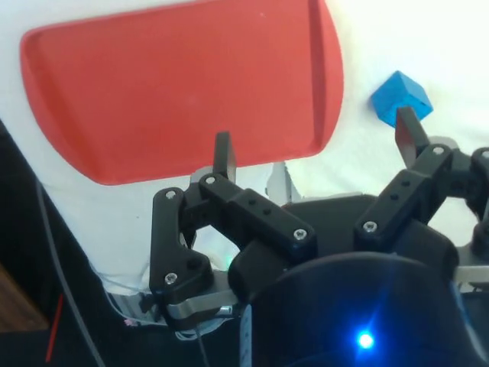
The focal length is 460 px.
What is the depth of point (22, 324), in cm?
111.7
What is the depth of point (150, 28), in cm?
54.6
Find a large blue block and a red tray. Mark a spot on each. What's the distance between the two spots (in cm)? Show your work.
Large blue block: at (399, 92), depth: about 58.4 cm
Red tray: at (133, 92), depth: about 60.7 cm
Gap across the image: about 33.9 cm
Depth gap = 60.7 - 58.4 = 2.3 cm
Distance = sqrt(gap across the image^2 + depth gap^2) = sqrt(33.9^2 + 2.3^2) = 34.0 cm
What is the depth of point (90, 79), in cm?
59.2
